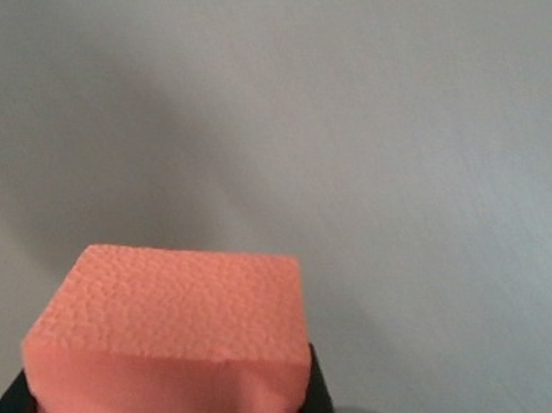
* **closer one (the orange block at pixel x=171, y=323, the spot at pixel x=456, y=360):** The orange block at pixel x=171, y=323
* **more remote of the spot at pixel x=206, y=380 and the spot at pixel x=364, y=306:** The spot at pixel x=364, y=306
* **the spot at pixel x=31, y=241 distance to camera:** 25.3 centimeters
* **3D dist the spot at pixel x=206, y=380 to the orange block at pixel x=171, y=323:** 1.6 centimeters
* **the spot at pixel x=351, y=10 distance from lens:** 22.8 centimeters
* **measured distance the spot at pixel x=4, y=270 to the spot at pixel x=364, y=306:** 15.0 centimeters
